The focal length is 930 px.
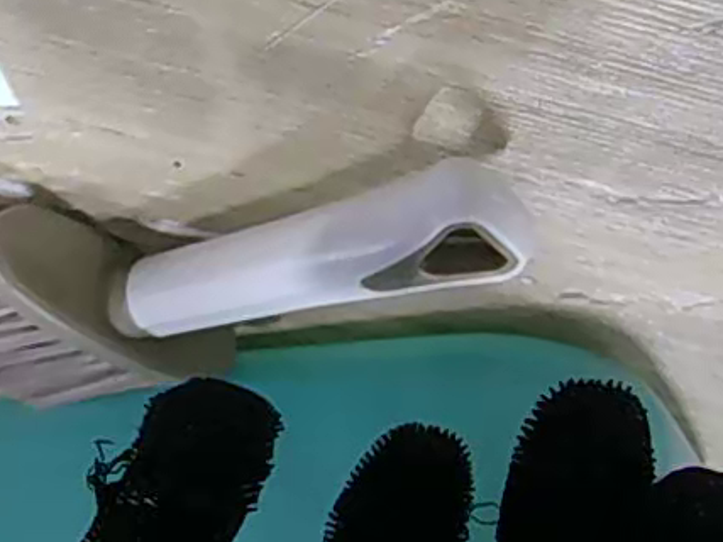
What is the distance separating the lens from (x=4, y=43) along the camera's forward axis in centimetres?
16.0

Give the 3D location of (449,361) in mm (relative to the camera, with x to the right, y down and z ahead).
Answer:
(20, 22, 230)

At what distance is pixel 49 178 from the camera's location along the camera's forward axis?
0.198m

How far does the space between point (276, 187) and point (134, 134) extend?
3.1cm

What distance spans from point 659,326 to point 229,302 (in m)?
0.102

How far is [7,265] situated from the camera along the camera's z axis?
0.623 ft

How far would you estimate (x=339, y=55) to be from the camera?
0.156m

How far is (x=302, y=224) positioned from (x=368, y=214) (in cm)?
1.5

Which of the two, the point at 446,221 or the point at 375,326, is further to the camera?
the point at 375,326

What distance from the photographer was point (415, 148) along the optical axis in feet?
0.581

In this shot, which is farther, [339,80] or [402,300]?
[402,300]

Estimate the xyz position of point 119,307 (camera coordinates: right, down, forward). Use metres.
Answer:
(-0.057, 0.009, 0.212)

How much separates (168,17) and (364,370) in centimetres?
11.2

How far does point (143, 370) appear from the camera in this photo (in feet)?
0.726

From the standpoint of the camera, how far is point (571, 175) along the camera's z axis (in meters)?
0.181

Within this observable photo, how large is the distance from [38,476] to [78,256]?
0.087 meters

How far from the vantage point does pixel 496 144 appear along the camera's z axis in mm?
174

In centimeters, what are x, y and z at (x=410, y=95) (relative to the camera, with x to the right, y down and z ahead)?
(0.8, -3.0, 16.4)

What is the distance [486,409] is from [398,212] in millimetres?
64

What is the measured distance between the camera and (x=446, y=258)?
0.187 m
